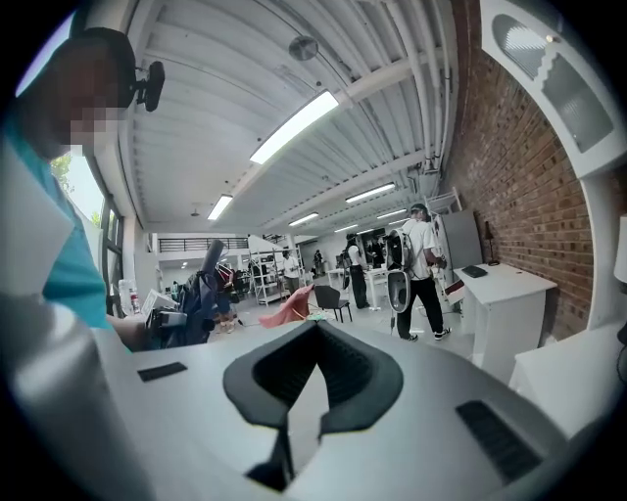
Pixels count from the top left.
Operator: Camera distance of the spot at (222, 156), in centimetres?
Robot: Around 174 cm.
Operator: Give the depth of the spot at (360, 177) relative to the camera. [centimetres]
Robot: Around 300 cm.
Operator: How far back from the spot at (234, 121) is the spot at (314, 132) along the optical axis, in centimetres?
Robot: Around 45 cm.
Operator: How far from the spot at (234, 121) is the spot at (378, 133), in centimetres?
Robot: Around 196 cm.
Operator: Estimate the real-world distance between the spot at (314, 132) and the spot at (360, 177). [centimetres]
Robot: Around 160 cm.
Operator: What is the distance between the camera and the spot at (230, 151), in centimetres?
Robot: Around 170 cm.
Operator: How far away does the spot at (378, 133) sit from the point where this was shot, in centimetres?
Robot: Around 181 cm.
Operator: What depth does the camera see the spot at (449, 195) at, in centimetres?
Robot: Around 209 cm.
